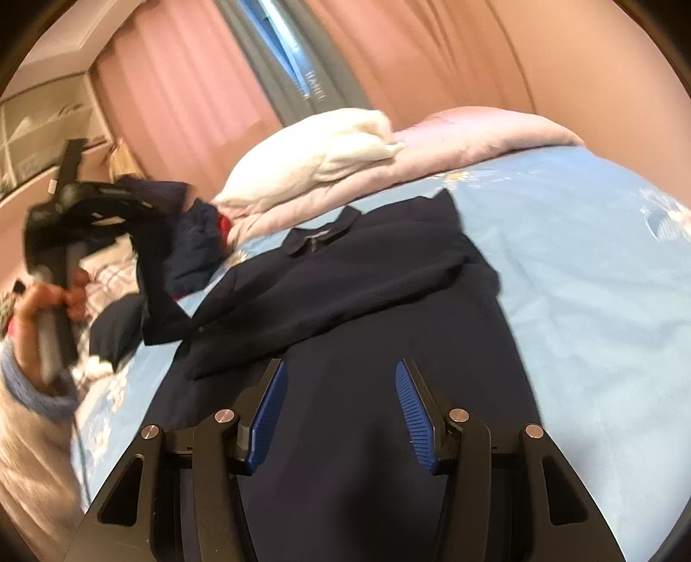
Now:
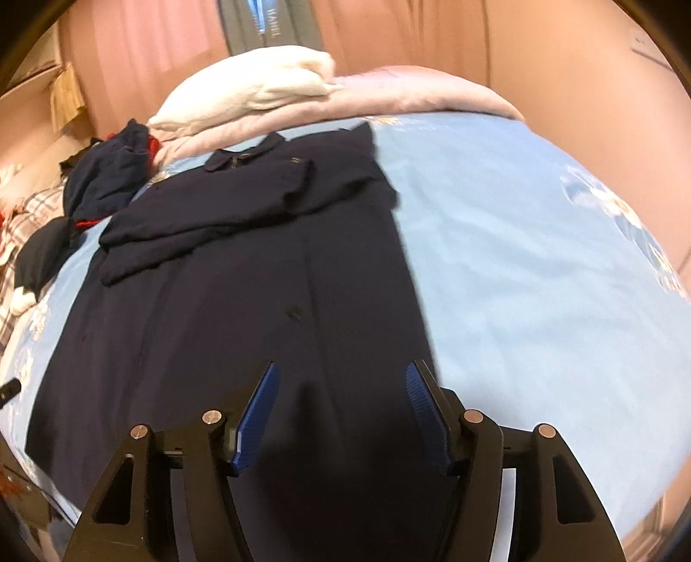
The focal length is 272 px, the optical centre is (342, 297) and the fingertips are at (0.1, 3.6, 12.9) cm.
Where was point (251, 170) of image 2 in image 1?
[335, 256]
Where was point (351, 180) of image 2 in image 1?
[447, 264]
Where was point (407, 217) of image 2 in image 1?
[513, 303]
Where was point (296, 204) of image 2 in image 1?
[390, 294]
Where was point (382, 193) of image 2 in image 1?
[483, 276]
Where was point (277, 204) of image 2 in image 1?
[370, 296]
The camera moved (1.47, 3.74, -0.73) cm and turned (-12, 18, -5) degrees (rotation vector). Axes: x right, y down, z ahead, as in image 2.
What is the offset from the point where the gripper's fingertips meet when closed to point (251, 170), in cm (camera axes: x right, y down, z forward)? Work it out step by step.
Match in image 1: (335, 256)
Lens distortion: too large to triangulate
Depth ≈ 26.2 cm
Right of the camera ≈ -10.0 cm
Down from the camera ≈ -13.9 cm
Offset = (right, down, depth) - fingertips = (-10.0, -13.9, 26.2) - (0.1, 3.6, 12.9) = (-10.1, -17.5, 13.3) cm
Between the fingers? no
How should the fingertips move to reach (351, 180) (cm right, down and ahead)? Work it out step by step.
Match in image 1: (447, 264)
Lens distortion: too large to triangulate
Depth ≈ 24.1 cm
Right of the camera ≈ 0.9 cm
Down from the camera ≈ -11.2 cm
Offset = (right, down, depth) - fingertips = (0.9, -11.2, 24.1) - (0.1, 3.6, 12.9) = (0.8, -14.8, 11.2) cm
Between the fingers? no
